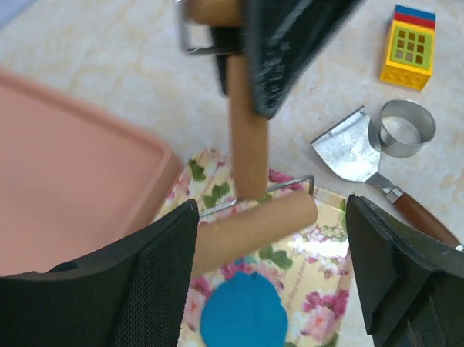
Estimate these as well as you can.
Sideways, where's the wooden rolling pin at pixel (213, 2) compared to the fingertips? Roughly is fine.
left: 1 in
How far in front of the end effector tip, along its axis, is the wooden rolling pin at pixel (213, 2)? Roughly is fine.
roughly 3 in
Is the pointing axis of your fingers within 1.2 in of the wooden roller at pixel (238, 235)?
no
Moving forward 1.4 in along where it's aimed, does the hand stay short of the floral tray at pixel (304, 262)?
yes
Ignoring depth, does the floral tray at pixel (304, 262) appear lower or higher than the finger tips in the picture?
lower
